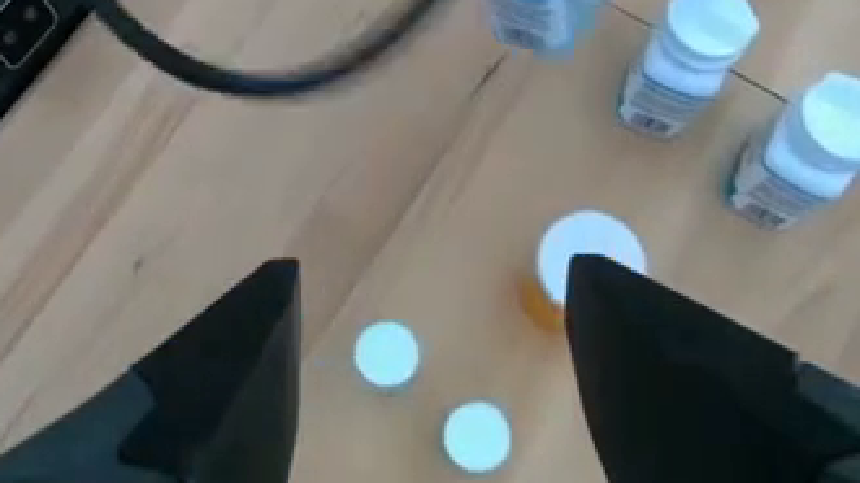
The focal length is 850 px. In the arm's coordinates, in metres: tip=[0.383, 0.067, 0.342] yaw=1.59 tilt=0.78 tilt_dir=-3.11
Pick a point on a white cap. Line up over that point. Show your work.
White cap: at (385, 344)
Where the gripper would land: (395, 470)
Error right in the image ≈ -0.005 m
Error up in the image ≈ 0.045 m
Image right, in the arm's axes = (cos(yaw), sin(yaw)) = (cos(1.59), sin(1.59)) = (-0.019, 1.000)
Image up, in the arm's axes = (-sin(yaw), cos(yaw)) = (-1.000, -0.019)
Move = error right × image right + error up × image up = -0.005 × (-0.019, 1.000) + 0.045 × (-1.000, -0.019) = (-0.045, -0.006) m
Goal = tip + move = (0.383, 0.067) + (-0.045, -0.006) = (0.338, 0.061) m
Length of the move = √((-0.045)² + (-0.006)²) = 0.045 m
Lined up before moving (within 0.02 m)? 0.045 ≥ 0.02, so no
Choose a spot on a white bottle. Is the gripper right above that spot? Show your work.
White bottle: at (705, 35)
Where the gripper would land: (395, 470)
Error right in the image ≈ 0.134 m
Error up in the image ≈ 0.172 m
Image right, in the arm's axes = (cos(yaw), sin(yaw)) = (cos(1.59), sin(1.59)) = (-0.019, 1.000)
Image up, in the arm's axes = (-sin(yaw), cos(yaw)) = (-1.000, -0.019)
Move = error right × image right + error up × image up = 0.134 × (-0.019, 1.000) + 0.172 × (-1.000, -0.019) = (-0.175, 0.131) m
Goal = tip + move = (0.383, 0.067) + (-0.175, 0.131) = (0.208, 0.198) m
Length of the move = √((-0.175)² + 0.131²) = 0.219 m
Lined up (within 0.02 m)? 0.219 ≥ 0.02, so no
